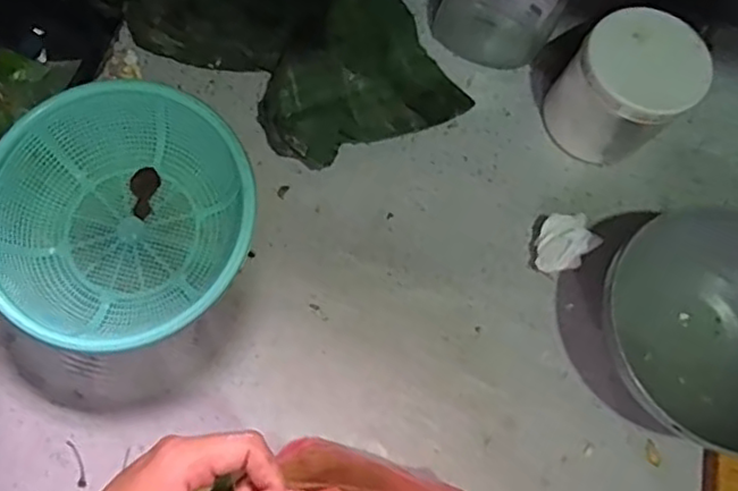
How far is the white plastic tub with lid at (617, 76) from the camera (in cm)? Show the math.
Edge pixels: (549, 136), (692, 28)
Physical size ≈ 14.3 cm
Size in pixels = √((692 − 549)² + (136 − 28)²) = 179 px
Focal length ≈ 680 px
Distance = focal length × physical size / size in pixels = 680 × 14.3 / 179 = 54.3 cm
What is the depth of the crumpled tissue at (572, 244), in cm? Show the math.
Edge pixels: (533, 242), (601, 242)
Physical size ≈ 5.3 cm
Size in pixels = 601 − 533 = 68 px
Distance = focal length × physical size / size in pixels = 680 × 5.3 / 68 = 53.0 cm
